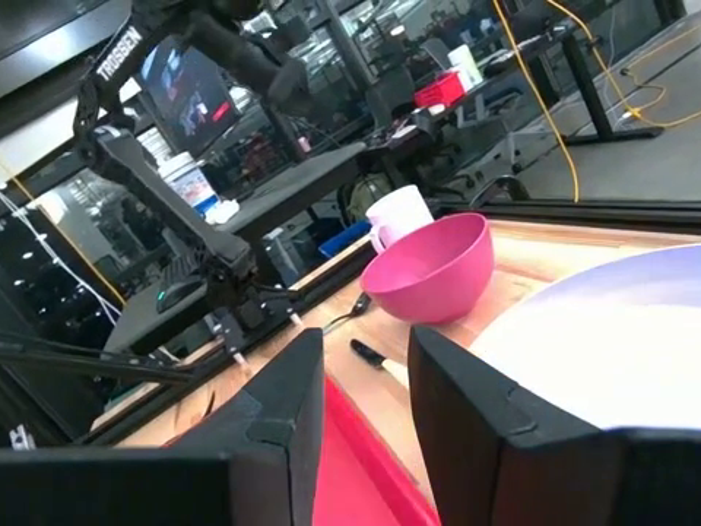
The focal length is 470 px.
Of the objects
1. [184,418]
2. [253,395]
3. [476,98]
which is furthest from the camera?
[476,98]

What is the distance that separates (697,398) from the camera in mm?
298

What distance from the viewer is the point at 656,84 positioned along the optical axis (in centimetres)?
357.1

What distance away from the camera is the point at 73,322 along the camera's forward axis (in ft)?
10.836

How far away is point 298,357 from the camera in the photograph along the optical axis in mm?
86

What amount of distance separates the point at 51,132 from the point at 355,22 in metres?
2.434

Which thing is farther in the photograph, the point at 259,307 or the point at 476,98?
the point at 476,98

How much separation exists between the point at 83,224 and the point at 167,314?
2.793 m

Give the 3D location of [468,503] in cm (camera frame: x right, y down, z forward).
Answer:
(1.8, 3.6, 7.2)

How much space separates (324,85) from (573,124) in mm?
1863

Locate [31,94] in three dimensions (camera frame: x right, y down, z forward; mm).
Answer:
(-2348, -1241, 3291)

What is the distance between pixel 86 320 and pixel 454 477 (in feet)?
12.557

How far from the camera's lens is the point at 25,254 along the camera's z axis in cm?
320.6

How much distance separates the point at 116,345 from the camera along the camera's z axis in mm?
1068

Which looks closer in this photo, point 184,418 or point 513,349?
point 513,349

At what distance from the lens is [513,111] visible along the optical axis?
3565 mm

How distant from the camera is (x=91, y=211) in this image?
3.362m

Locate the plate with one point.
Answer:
[660, 322]
